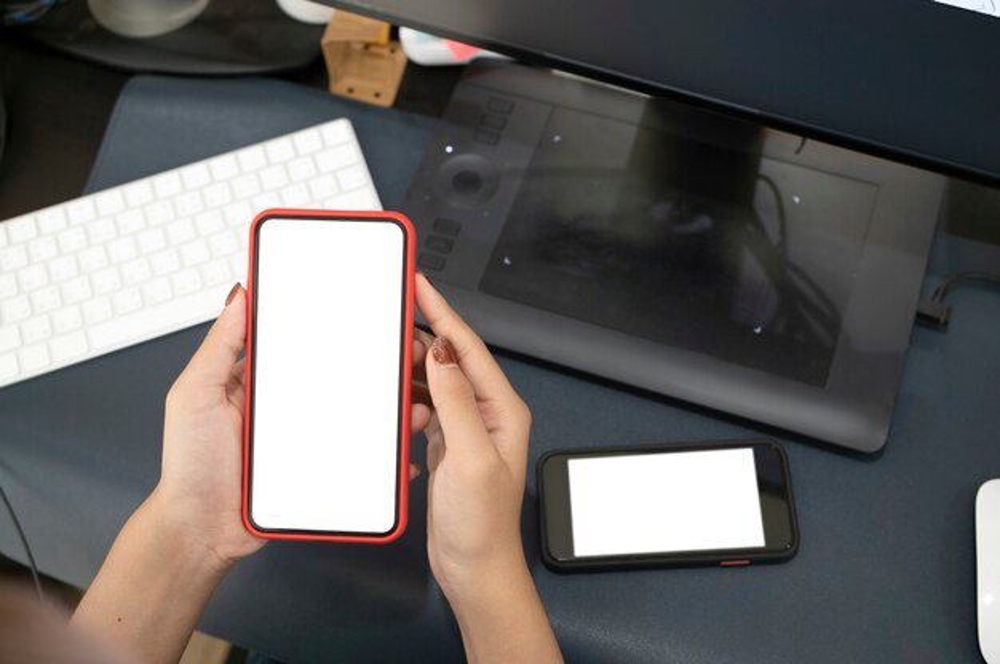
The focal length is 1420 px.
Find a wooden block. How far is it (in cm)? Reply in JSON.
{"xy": [365, 71], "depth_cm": 89.9}
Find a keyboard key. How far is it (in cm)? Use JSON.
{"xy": [155, 320], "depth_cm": 81.5}
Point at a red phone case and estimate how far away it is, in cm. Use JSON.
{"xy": [404, 377], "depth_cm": 71.8}
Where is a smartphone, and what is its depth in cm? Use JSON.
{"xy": [329, 375], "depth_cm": 71.8}
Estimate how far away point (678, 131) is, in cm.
84.0
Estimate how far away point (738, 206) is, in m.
0.82
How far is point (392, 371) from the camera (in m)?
0.72
